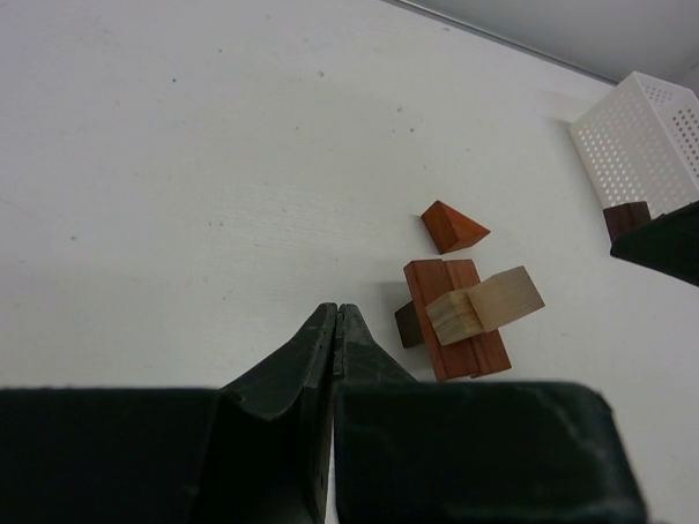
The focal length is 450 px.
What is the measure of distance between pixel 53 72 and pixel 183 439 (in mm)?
389

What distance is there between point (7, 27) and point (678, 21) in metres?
0.889

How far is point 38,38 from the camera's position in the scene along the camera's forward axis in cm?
33.5

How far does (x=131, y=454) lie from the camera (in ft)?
0.102

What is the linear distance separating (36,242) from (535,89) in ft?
1.936

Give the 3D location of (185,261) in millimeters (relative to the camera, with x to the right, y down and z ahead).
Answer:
(-109, 0, 302)

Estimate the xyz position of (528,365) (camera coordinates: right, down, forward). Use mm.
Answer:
(153, 89, 383)

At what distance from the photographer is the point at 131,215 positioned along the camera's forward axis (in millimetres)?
301

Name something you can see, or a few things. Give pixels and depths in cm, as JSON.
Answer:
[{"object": "perforated white wall", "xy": [654, 144], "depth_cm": 49.2}, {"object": "pale tan block", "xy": [486, 306], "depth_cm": 27.9}, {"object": "reddish-brown bar", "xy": [433, 285], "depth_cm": 32.3}]

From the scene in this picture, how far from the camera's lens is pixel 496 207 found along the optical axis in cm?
45.9

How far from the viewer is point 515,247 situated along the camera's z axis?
0.444 m

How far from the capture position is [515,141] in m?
0.526

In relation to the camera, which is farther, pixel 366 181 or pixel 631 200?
pixel 631 200

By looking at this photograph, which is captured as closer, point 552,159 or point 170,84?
point 170,84

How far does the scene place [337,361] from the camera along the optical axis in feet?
0.307

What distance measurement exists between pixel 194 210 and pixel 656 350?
1.534ft

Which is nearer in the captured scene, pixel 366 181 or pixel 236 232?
pixel 236 232

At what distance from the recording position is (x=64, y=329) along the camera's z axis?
0.838 ft
